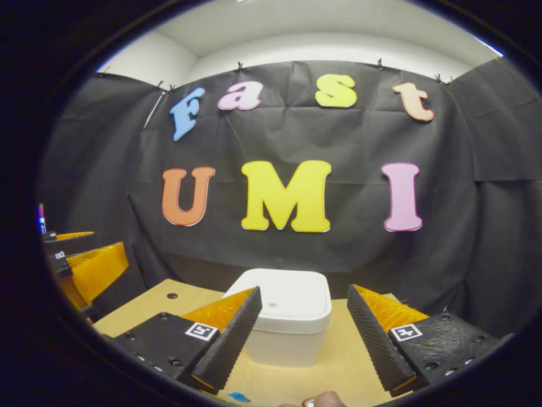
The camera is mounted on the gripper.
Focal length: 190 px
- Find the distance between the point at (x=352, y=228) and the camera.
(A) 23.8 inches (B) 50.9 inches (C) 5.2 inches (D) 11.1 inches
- (A)
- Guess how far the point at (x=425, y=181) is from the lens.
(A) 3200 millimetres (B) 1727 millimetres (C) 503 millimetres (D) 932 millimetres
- (C)
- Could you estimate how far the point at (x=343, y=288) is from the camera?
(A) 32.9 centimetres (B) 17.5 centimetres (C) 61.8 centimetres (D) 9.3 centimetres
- (C)
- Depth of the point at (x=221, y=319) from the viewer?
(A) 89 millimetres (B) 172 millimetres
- (A)
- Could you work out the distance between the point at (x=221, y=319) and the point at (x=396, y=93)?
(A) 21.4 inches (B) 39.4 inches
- (B)
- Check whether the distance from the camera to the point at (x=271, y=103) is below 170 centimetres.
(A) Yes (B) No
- (A)
